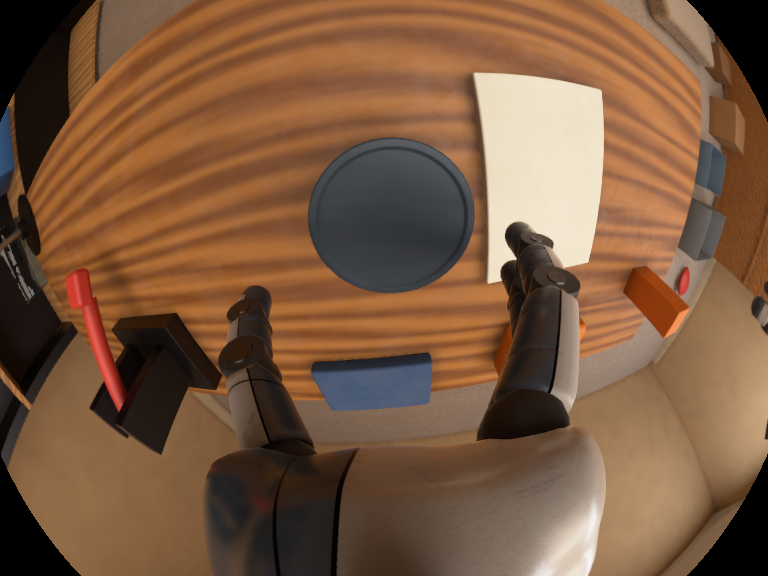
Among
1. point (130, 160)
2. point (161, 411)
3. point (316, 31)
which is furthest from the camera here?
point (161, 411)

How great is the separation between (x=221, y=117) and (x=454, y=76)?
0.799ft

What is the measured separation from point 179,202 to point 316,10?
273 millimetres

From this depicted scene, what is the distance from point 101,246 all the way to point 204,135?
0.336 meters

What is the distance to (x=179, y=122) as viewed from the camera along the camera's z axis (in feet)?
0.579

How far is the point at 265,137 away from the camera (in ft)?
0.680

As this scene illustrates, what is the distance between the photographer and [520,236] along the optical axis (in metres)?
0.098

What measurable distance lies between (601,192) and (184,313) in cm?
68.0

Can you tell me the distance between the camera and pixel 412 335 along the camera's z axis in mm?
377

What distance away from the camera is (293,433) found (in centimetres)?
6.1

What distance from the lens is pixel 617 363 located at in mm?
2009

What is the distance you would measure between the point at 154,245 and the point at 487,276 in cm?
47.9

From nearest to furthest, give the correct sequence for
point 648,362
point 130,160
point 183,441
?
point 130,160 → point 183,441 → point 648,362

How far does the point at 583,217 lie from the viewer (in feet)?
0.822

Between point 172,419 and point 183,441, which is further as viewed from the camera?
point 183,441

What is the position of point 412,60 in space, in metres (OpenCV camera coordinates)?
(0.027, -0.217, 0.170)

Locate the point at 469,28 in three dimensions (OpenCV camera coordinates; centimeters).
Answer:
(8.5, -25.7, 14.3)

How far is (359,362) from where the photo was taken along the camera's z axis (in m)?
0.395

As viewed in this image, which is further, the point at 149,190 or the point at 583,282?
the point at 583,282

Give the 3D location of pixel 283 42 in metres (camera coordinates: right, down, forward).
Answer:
(-0.098, -0.240, 0.148)

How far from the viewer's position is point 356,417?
6.731 ft

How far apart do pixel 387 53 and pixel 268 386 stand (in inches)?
10.77
